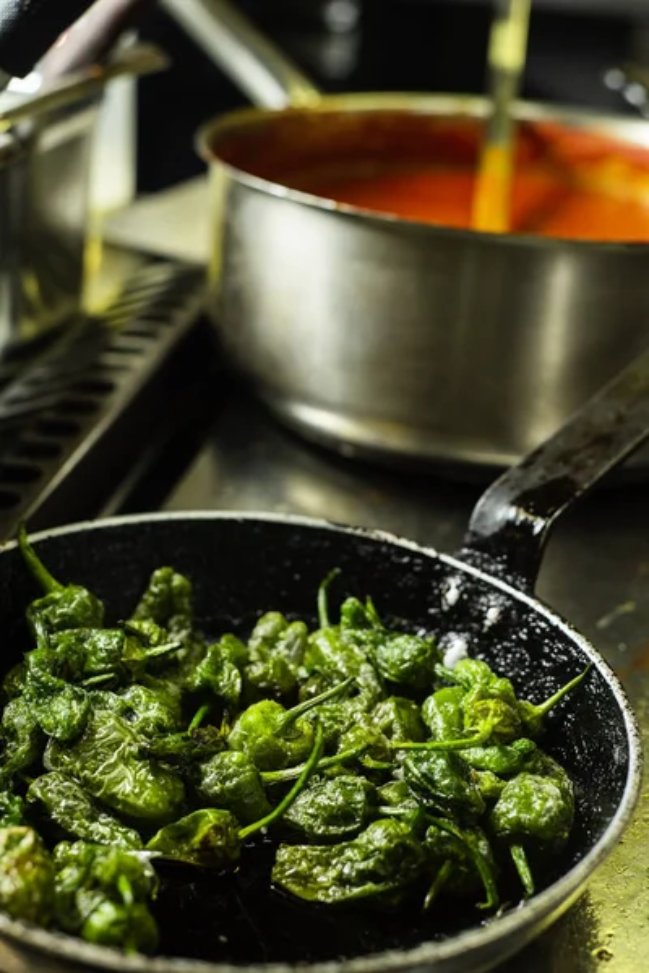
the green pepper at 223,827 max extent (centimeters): 7.2
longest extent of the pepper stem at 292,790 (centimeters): 5.0
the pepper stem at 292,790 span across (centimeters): 0.4
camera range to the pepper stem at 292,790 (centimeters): 71.2
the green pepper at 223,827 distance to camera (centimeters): 70.9
